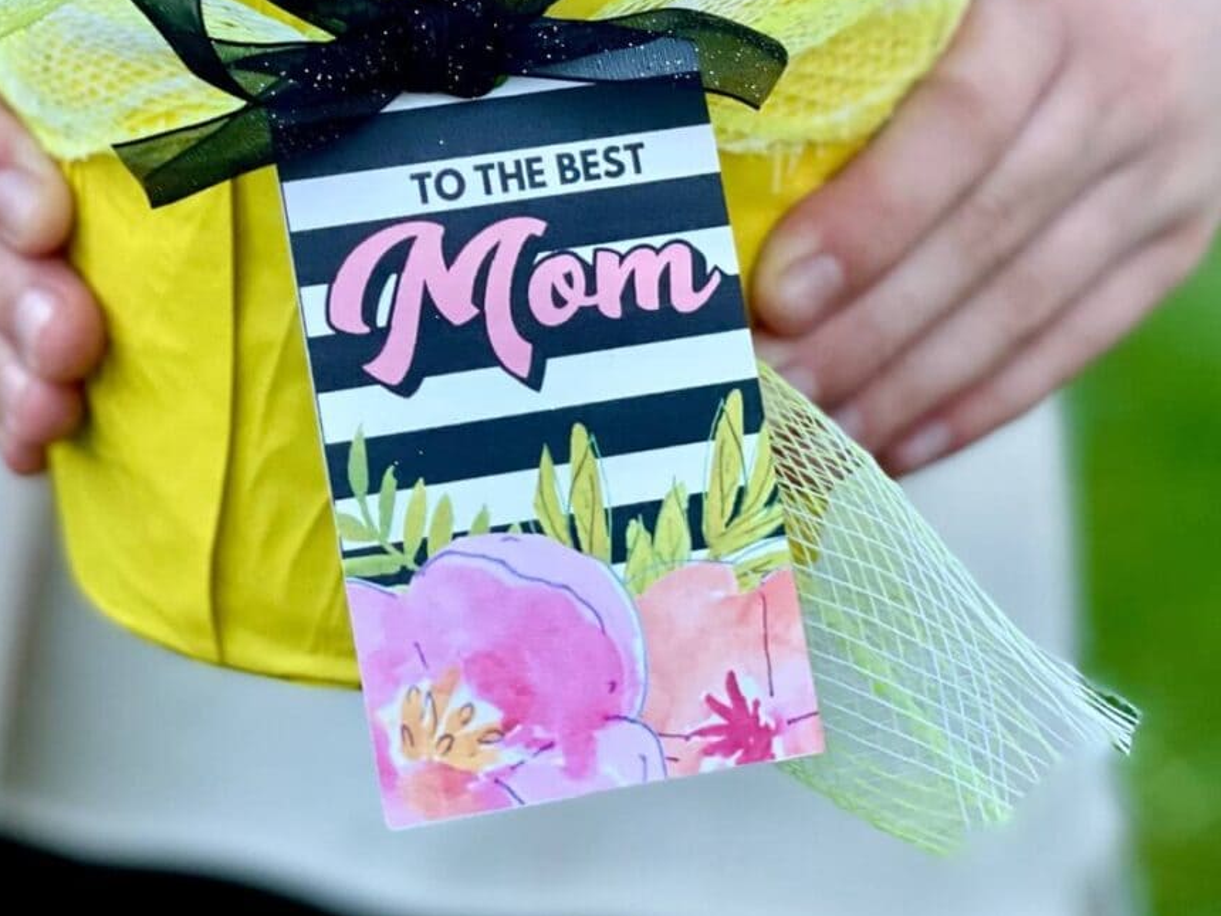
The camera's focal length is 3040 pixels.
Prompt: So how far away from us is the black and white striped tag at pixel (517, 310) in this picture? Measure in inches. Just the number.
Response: 15.8

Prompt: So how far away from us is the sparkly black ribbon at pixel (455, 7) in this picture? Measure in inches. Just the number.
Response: 15.7

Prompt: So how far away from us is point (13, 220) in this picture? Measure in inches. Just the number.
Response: 18.5

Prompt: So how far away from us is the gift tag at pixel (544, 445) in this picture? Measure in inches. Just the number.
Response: 15.9

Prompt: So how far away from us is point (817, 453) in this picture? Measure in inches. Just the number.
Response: 16.8

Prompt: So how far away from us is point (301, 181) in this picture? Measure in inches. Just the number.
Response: 15.7

